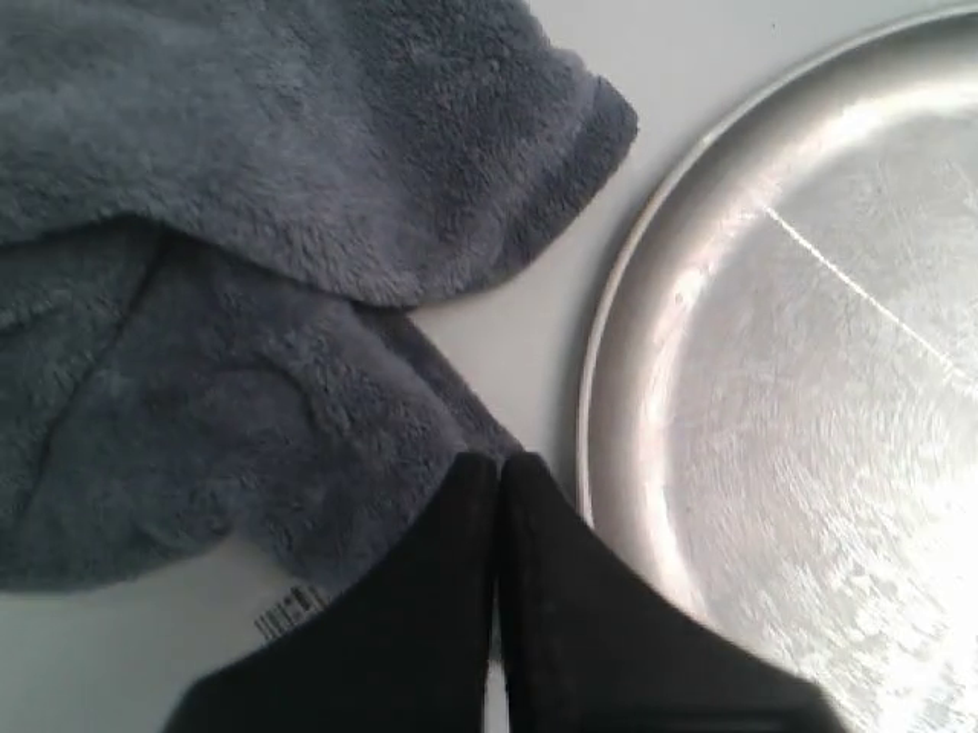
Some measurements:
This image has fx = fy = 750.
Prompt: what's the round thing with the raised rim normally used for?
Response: serving or holding food

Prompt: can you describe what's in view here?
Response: a crumpled dark grey-blue cloth lies on a pale surface at the left, next to a shiny round metal tray or plate that's partly out of frame on the right. the dark gripper fingers poke in from the bottom, in front of the cloth.

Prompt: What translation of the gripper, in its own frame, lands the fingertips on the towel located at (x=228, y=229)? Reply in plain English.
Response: Head 0.061 m left, 0.035 m up and 0.073 m forward.

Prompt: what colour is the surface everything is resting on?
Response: white or pale grey

